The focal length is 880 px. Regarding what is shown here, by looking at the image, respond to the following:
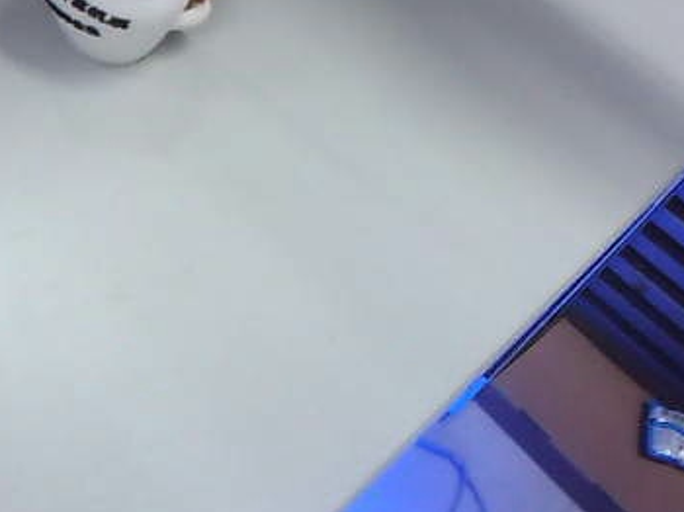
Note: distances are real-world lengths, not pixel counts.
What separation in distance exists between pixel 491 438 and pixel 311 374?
0.975 meters

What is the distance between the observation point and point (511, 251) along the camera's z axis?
314 mm

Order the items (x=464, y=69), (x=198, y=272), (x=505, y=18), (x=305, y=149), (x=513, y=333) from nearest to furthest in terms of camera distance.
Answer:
(x=198, y=272)
(x=513, y=333)
(x=305, y=149)
(x=464, y=69)
(x=505, y=18)

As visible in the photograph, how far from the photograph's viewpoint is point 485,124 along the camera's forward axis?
34.8 centimetres

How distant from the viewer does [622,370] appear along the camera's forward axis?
1.271 m

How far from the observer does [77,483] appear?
0.225 metres

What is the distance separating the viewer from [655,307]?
1210mm

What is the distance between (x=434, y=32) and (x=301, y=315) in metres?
0.155

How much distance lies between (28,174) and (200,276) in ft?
0.213

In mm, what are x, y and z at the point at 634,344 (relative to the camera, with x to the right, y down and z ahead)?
(396, 122, 1264)

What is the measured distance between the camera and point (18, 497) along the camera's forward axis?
0.218m

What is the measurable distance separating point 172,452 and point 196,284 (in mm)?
56

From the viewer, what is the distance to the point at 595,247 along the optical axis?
0.327m

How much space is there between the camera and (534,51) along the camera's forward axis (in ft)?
1.255

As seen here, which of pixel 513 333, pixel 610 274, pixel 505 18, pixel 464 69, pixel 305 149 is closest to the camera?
pixel 513 333

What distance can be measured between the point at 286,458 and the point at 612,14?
0.884ft

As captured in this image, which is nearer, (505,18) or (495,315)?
(495,315)

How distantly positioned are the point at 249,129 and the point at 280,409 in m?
0.108

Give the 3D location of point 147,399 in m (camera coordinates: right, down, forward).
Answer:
(-0.054, 0.040, 0.244)

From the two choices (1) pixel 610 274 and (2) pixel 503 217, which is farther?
(1) pixel 610 274

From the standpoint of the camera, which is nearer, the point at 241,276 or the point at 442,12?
the point at 241,276

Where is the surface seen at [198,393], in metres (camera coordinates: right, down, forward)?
(-0.041, 0.039, 0.249)

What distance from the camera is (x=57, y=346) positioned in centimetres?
24.5
